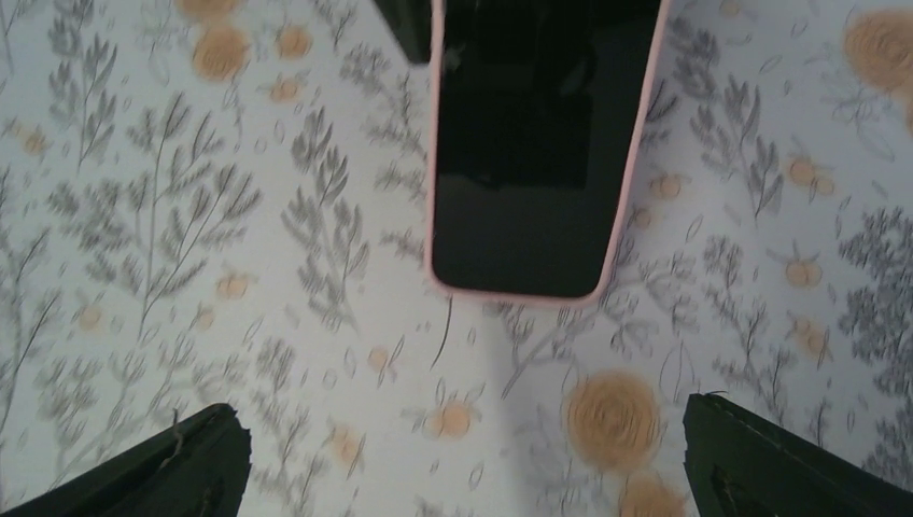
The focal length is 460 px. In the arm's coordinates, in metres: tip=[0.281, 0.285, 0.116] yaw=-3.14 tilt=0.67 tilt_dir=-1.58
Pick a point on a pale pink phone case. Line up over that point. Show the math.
Pale pink phone case: pixel (489, 296)
Going straight down, the gripper lands at: (468, 398)
Offset right in the image ≈ 0.009 m
Offset up in the image ≈ 0.043 m
Image right, in the arm's axes = (cos(yaw), sin(yaw)) = (cos(-3.14), sin(-3.14)) = (-1.000, -0.002)
Image up, in the arm's axes = (-sin(yaw), cos(yaw)) = (0.002, -1.000)
Move = offset right × image right + offset up × image up = 0.009 × (-1.000, -0.002) + 0.043 × (0.002, -1.000) = (-0.009, -0.043) m
Target = tip + move = (0.281, 0.285) + (-0.009, -0.043) = (0.272, 0.242) m
Length of the move = √((-0.009)² + (-0.043)²) = 0.044 m
Lined up before moving (within 0.02 m)? 0.044 ≥ 0.02, so no
